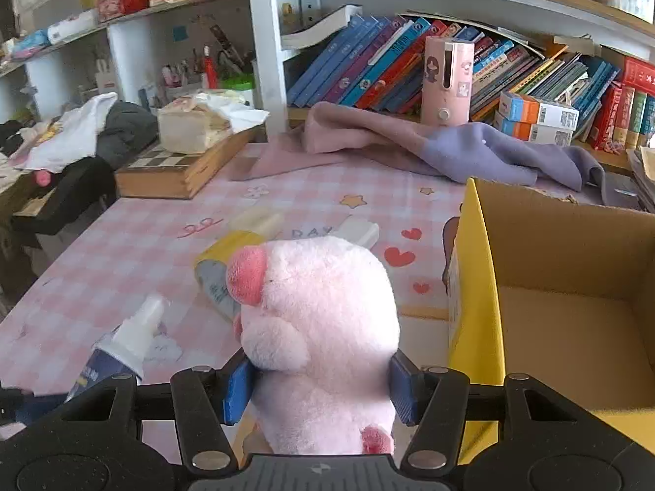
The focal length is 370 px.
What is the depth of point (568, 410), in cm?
6.7
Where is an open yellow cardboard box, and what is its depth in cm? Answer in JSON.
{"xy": [476, 293], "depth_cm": 22.2}
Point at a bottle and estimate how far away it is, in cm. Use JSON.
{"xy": [118, 352], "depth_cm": 17.2}
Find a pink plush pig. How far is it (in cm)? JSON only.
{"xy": [321, 332], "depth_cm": 11.3}
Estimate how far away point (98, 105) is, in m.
0.603
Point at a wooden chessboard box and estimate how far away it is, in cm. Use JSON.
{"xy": [182, 169], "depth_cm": 49.0}
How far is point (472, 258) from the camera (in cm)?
24.7
